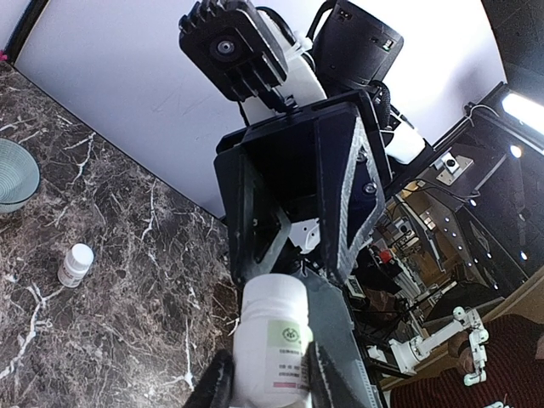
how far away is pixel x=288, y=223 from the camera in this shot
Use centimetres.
about 19.3cm
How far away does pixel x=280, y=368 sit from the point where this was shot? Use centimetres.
about 7.7cm
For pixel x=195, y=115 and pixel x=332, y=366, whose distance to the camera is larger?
pixel x=195, y=115
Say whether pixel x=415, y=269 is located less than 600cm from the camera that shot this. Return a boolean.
true
